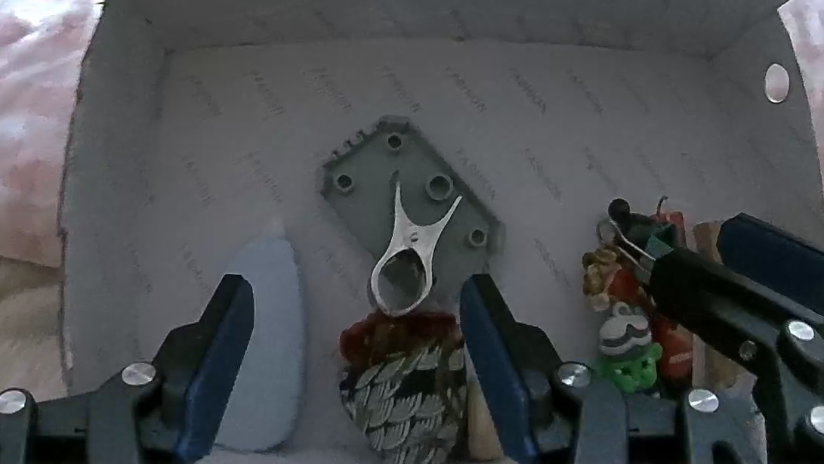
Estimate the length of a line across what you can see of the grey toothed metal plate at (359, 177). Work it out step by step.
Real size ~ 4.3 cm
Opposite edges: (369, 252), (456, 172)
Size in pixels = sqrt((456 - 369)**2 + (252 - 172)**2) = 118 px
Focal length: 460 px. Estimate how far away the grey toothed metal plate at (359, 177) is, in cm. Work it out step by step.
Depth = focal length * real size / size in pixels = 460 * 4.3 / 118 = 16.8 cm
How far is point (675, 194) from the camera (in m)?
0.168
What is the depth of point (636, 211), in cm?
16.6
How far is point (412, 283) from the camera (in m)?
0.146
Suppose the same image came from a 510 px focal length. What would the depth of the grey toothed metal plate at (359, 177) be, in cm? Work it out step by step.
Depth = focal length * real size / size in pixels = 510 * 4.3 / 118 = 18.6 cm
